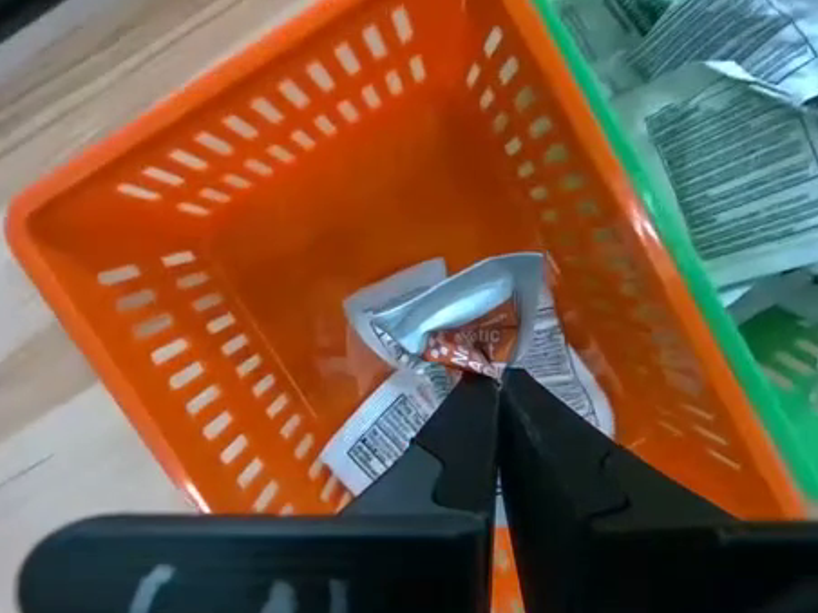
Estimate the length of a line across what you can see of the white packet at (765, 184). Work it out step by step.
Real size ≈ 5.2 cm
Edges: (711, 62), (802, 267)
Size in pixels = √((802 − 711)² + (267 − 62)²) = 224 px
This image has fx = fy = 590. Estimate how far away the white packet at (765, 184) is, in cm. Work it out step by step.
Distance from the camera = focal length × real size ÷ size in pixels = 590 × 5.2 ÷ 224 = 13.7 cm
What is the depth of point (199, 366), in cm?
14.5
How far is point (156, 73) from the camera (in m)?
0.167
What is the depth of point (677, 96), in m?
0.142
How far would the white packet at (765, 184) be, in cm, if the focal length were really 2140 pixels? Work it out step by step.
Distance from the camera = focal length × real size ÷ size in pixels = 2140 × 5.2 ÷ 224 = 49.7 cm
